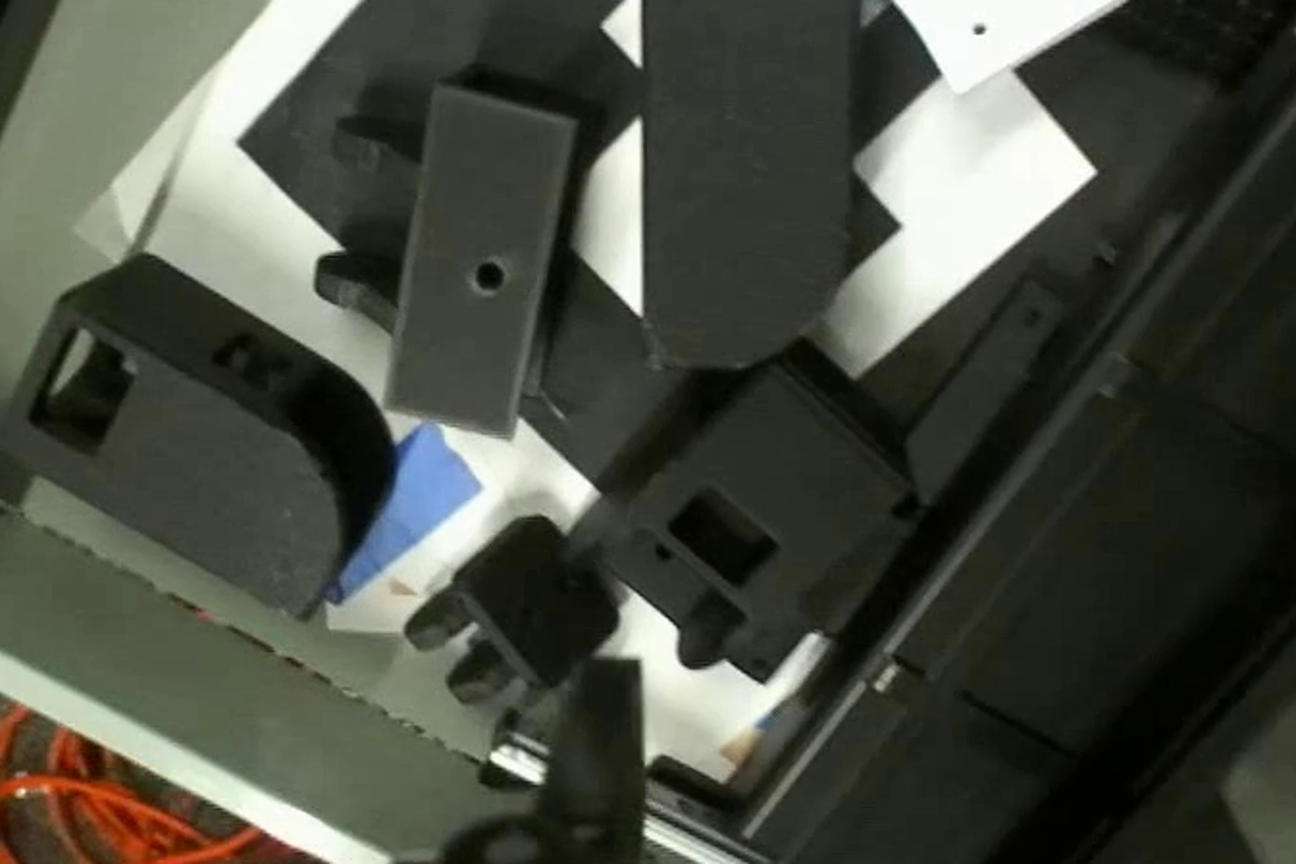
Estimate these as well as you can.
(1) For the longest reach from an image edge to the drawer at x=60, y=622, should the arm enter from the left or right edge?
Solution: right
(2) Turning the camera which way, left or right, would succeed in moving the drawer at x=60, y=622 toward the centre of the frame?
Solution: left
